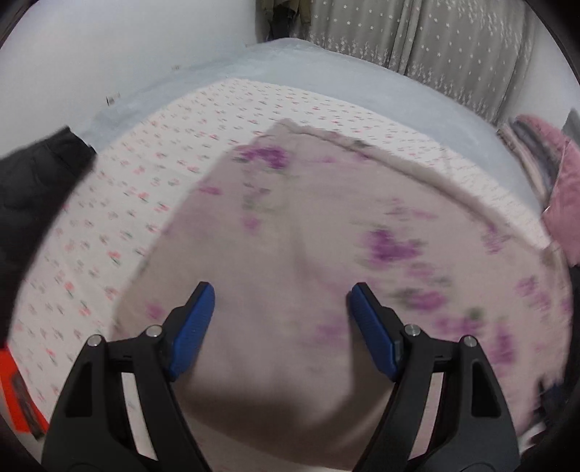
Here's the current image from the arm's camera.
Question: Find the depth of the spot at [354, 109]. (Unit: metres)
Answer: Maybe 0.424 m.

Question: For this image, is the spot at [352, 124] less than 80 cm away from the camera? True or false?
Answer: true

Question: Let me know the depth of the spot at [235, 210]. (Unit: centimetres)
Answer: About 14.4 cm.

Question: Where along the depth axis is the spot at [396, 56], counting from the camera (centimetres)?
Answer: It's 134.4 cm away.

